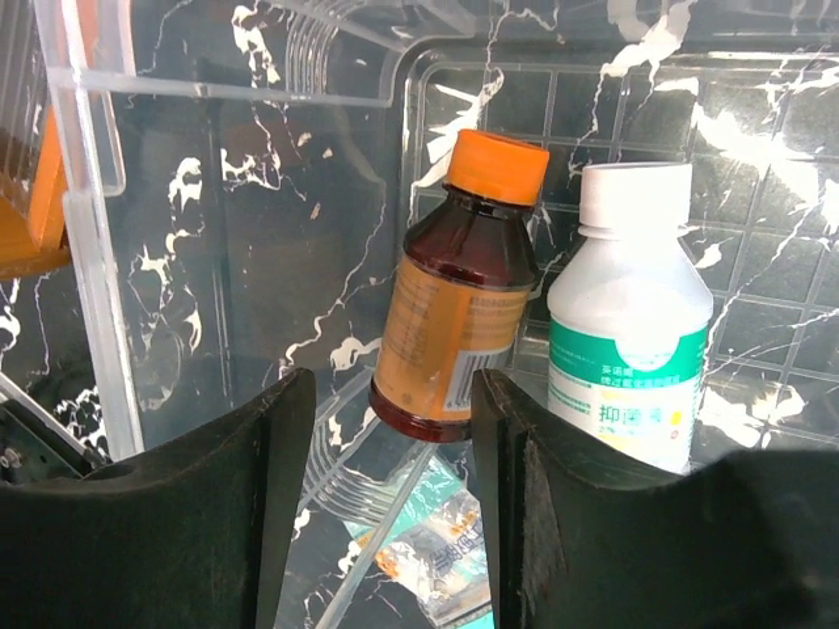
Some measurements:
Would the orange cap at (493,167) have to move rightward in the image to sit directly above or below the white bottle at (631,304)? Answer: Yes
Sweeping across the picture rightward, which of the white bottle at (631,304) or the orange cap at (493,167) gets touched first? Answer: The orange cap
